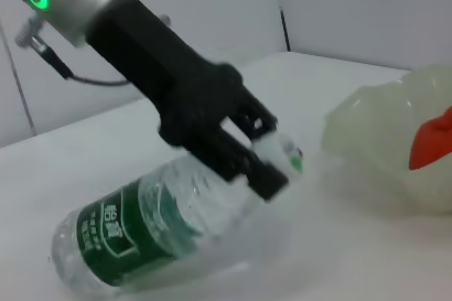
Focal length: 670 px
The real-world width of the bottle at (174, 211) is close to 5.5 centimeters.
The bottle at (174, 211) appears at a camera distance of 39.7 centimeters.
